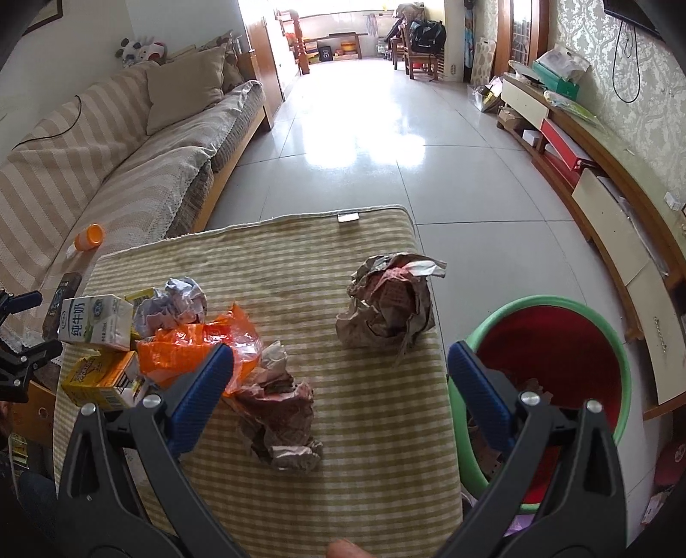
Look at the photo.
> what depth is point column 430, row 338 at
By my estimate, point column 430, row 338 is 210 millimeters from the camera.
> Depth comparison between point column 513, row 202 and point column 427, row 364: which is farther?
Between point column 513, row 202 and point column 427, row 364, the object deeper in the scene is point column 513, row 202.
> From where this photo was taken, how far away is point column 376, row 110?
By my estimate, point column 376, row 110 is 1583 millimeters from the camera.
